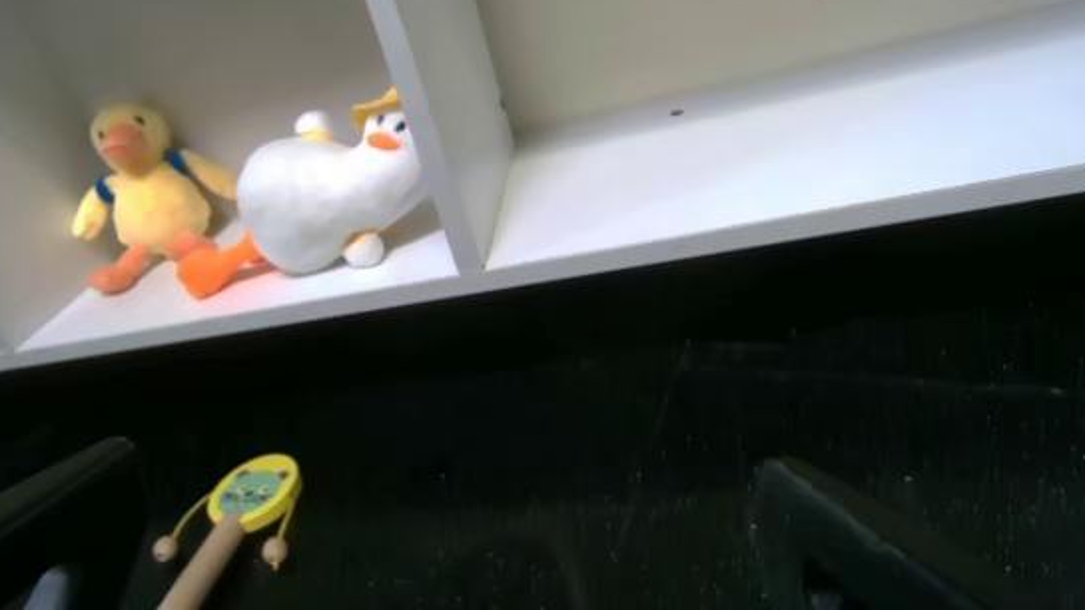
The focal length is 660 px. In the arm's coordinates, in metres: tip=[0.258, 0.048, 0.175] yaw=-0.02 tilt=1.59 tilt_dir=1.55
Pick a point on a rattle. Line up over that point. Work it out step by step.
Rattle: at (246, 499)
Going straight down, the gripper lands: below the image
Error right in the image ≈ -0.169 m
Error up in the image ≈ 0.166 m
Image right, in the arm's axes = (cos(yaw), sin(yaw)) = (cos(-0.02), sin(-0.02)) = (1.000, -0.020)
Image up, in the arm's axes = (-sin(yaw), cos(yaw)) = (0.020, 1.000)
Move = error right × image right + error up × image up = -0.169 × (1.000, -0.020) + 0.166 × (0.020, 1.000) = (-0.166, 0.169) m
Goal = tip + move = (0.258, 0.048) + (-0.166, 0.169) = (0.092, 0.217) m
Length of the move = √((-0.166)² + 0.169²) = 0.237 m
Lined up to begin with (within 0.02 m)? 0.237 ≥ 0.02, so no
